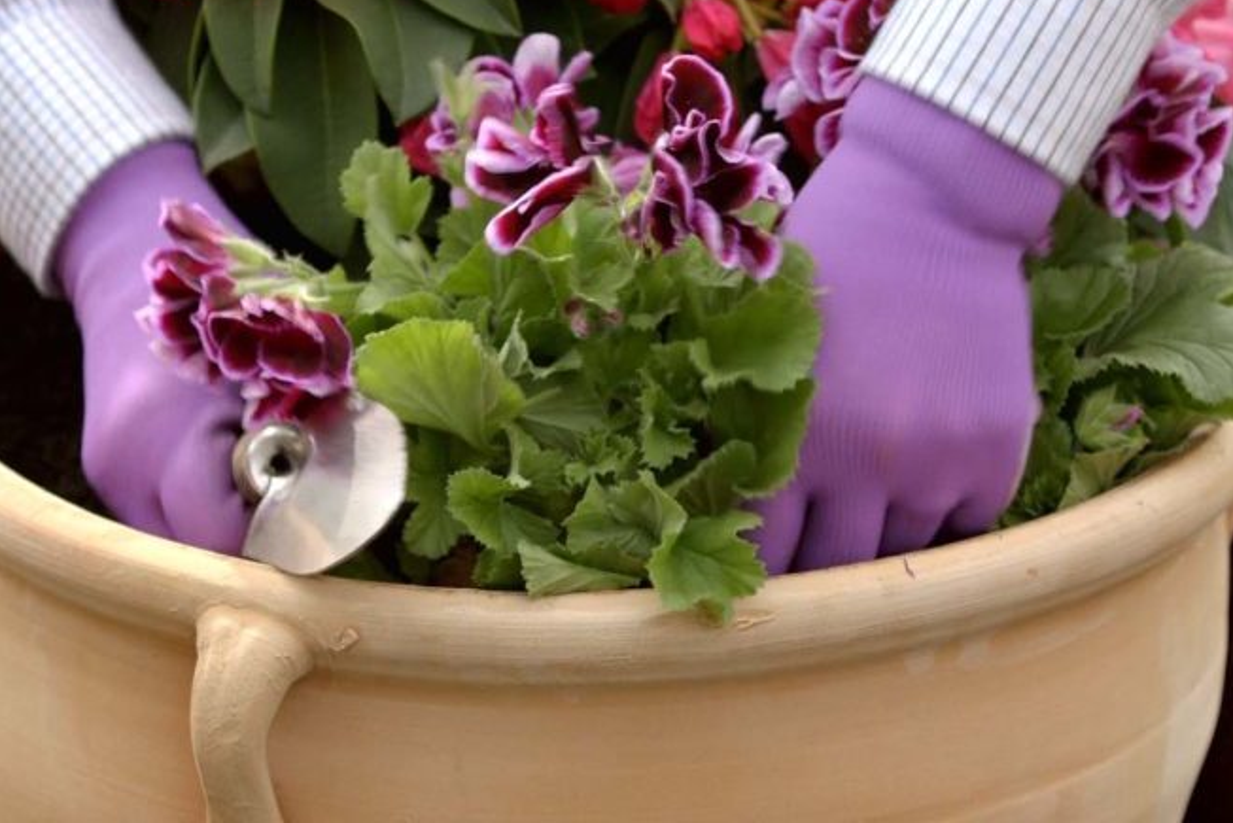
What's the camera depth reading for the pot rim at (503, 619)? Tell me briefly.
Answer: From the lens, the pot rim at (503, 619) is about 106.9 cm away.
